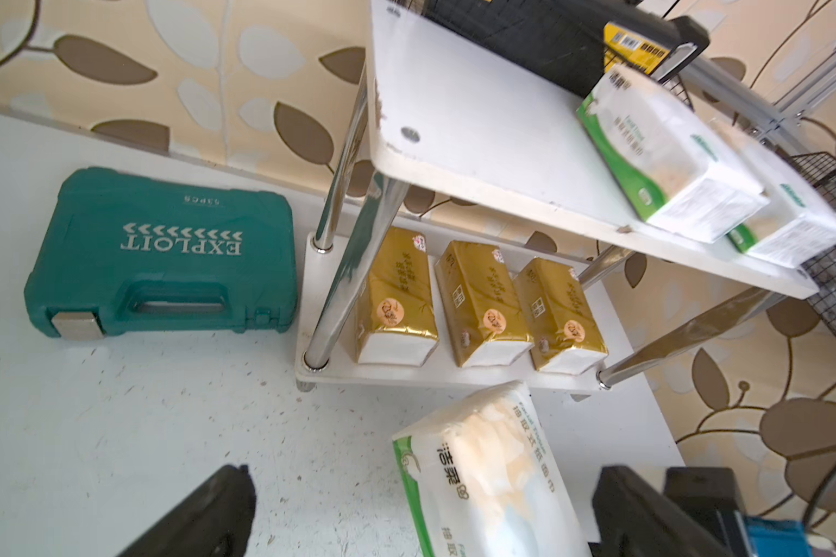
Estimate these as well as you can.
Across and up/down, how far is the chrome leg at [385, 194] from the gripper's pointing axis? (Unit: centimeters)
Left: 2.5 cm, then up: 3.0 cm
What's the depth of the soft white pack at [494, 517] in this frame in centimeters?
Approx. 18.2 cm
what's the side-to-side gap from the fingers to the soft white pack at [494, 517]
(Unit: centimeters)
Right: 3.4 cm
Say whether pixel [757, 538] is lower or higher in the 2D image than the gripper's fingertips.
Lower
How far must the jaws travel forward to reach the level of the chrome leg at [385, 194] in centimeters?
Approx. 16.0 cm
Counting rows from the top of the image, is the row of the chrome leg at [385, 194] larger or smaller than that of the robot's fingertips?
Smaller
